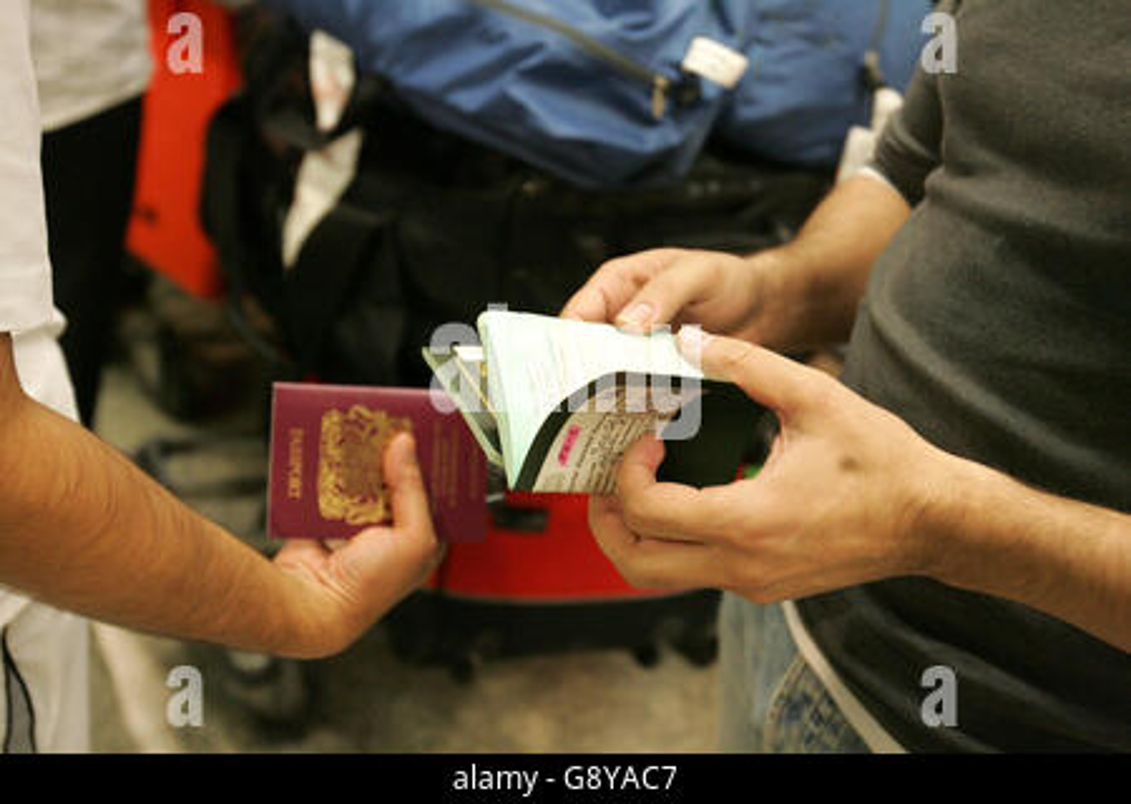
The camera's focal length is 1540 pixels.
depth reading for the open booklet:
738 millimetres
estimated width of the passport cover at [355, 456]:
86 millimetres
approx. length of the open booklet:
159 millimetres
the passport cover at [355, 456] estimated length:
125 millimetres
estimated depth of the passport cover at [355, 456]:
893 millimetres
